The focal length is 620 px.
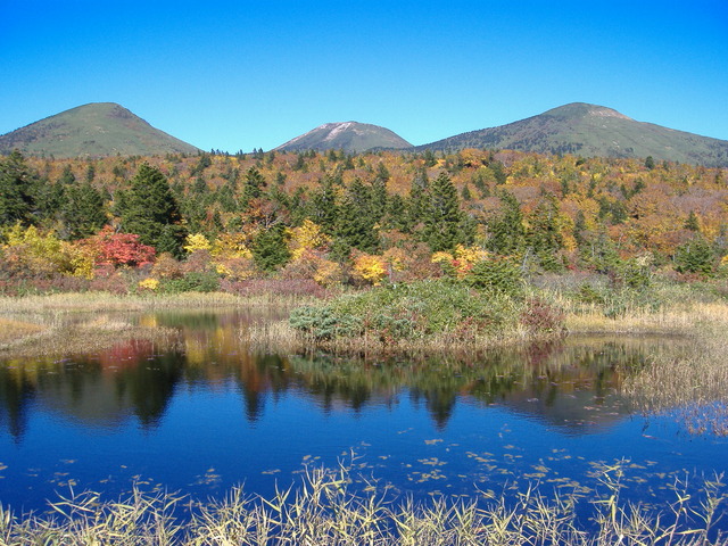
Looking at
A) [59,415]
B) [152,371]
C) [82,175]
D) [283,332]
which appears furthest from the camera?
[82,175]

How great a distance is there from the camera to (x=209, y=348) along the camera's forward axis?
2122 centimetres

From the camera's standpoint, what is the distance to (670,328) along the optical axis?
2277cm

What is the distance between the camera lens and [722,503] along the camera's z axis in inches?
335

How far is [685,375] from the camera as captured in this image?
15.0 meters

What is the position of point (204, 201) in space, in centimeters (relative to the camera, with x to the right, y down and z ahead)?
(-1551, -690, 6047)

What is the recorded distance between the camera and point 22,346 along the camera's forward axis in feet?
66.3

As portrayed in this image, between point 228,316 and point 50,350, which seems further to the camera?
point 228,316

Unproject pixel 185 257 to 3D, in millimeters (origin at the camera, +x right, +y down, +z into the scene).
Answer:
(-14072, -1214, 49250)

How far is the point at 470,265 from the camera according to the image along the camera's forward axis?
42188 millimetres

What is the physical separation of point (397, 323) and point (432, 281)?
11.7 ft

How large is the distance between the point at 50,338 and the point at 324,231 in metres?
30.9

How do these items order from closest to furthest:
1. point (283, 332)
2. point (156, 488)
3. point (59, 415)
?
point (156, 488) → point (59, 415) → point (283, 332)

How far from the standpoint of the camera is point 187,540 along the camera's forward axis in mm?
7293

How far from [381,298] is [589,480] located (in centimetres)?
1271

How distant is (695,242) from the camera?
43.0 meters

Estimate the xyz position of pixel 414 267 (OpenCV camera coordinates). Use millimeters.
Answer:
(3448, -349, 42438)

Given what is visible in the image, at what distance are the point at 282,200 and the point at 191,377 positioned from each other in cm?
3648

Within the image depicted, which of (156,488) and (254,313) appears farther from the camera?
(254,313)

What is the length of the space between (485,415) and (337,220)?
128 ft

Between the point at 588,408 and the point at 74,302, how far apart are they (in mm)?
28757

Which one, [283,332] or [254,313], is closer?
[283,332]

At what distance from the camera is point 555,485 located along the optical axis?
9148 millimetres
